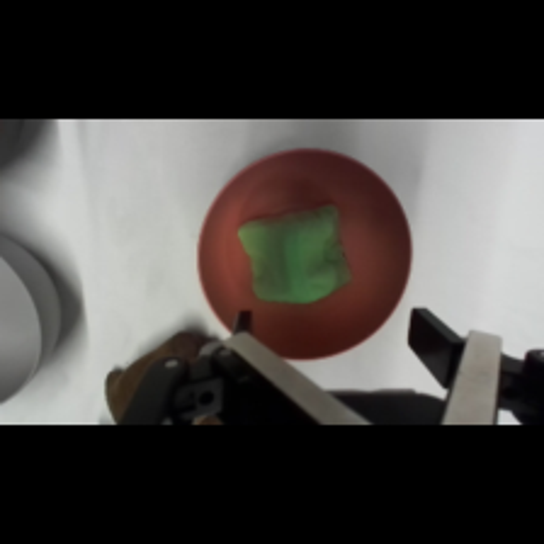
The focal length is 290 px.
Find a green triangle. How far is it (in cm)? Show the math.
Pixel: (292, 256)
Endpoints: (252, 267), (340, 250)
Size in the image = sqrt((340 - 252)^2 + (267 - 250)^2) = 90 px
Actual size ≈ 8.1 cm
Depth = focal length * actual size / size in the image = 290 * 8.1 / 90 = 26.1 cm
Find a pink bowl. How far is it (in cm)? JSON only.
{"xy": [370, 200], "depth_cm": 24.2}
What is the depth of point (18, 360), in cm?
30.1
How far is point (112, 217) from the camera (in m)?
0.281
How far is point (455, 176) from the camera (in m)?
0.278
